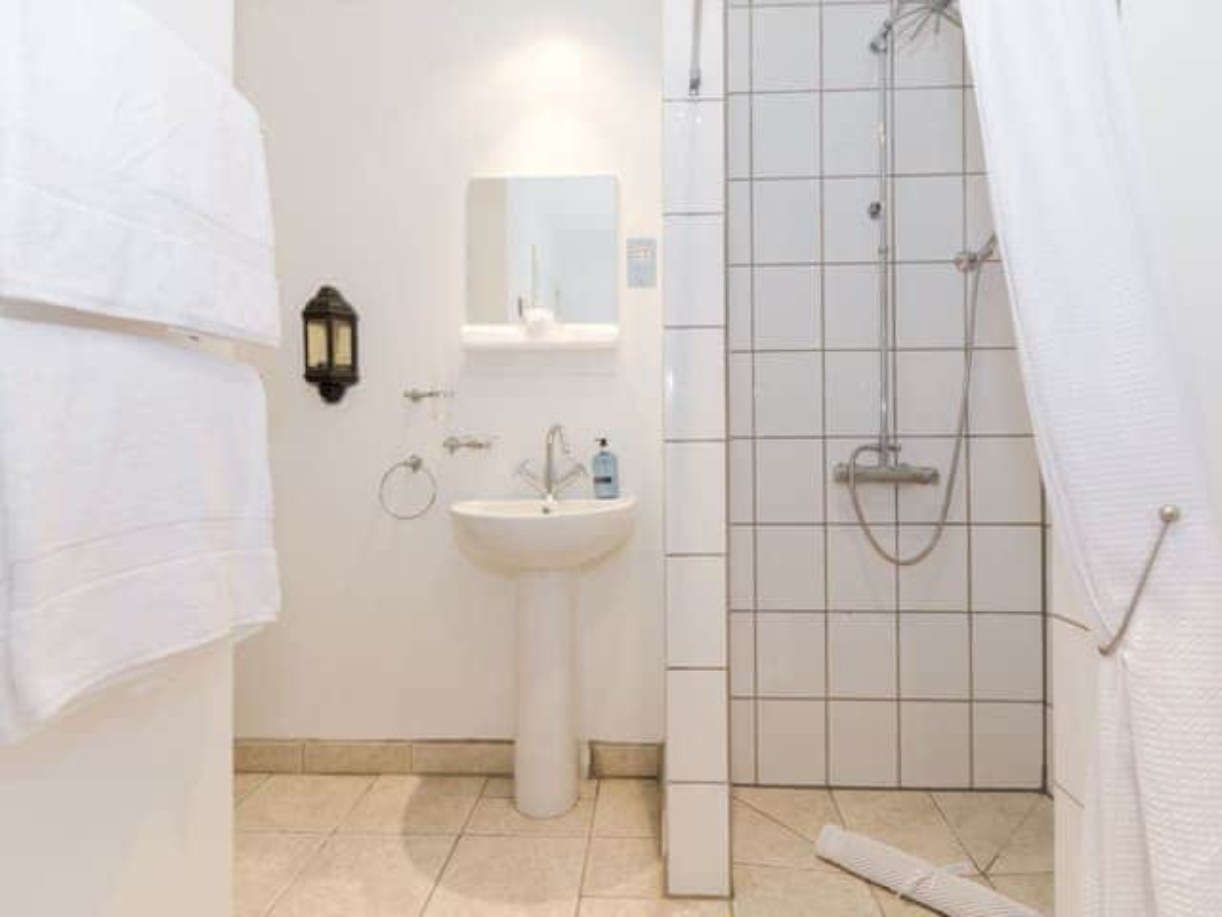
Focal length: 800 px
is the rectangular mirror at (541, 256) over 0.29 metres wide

yes

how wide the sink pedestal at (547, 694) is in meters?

Maybe 0.16 metres.

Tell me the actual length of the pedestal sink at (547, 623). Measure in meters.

Somewhere around 0.80 metres.

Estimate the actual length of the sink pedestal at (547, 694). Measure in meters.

I'd say 0.63 metres.

